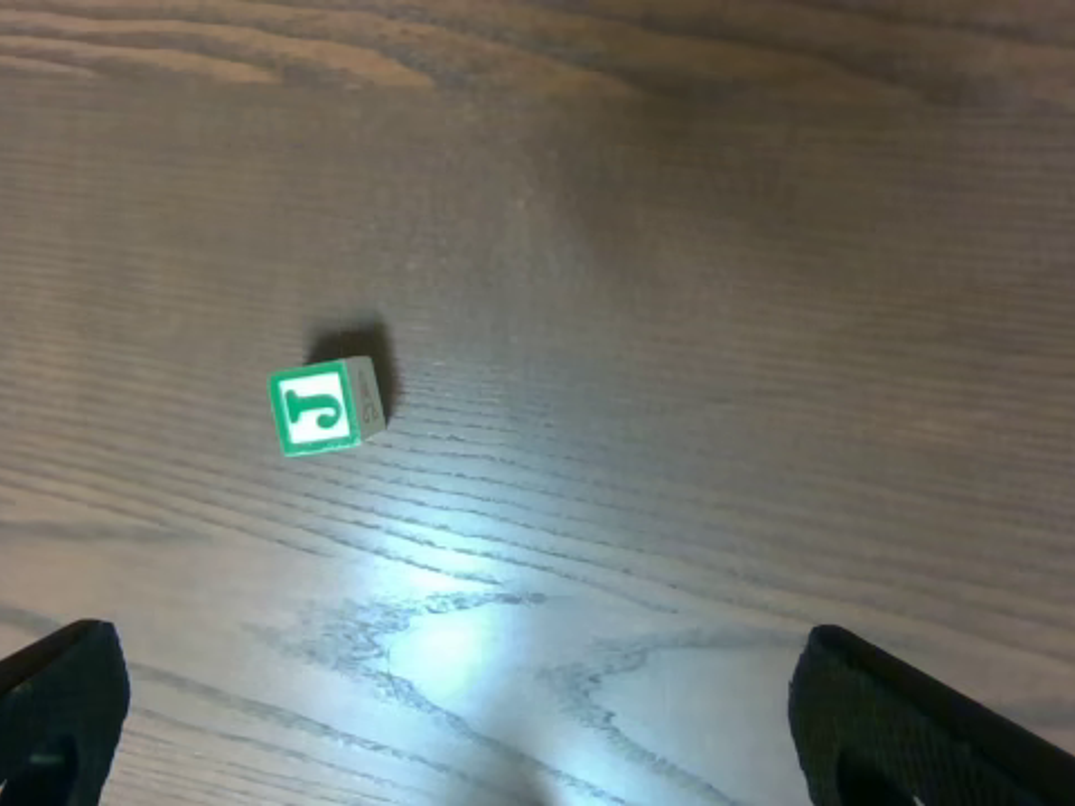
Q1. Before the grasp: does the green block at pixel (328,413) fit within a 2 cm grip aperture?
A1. no

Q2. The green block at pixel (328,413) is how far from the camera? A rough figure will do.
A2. 25 cm

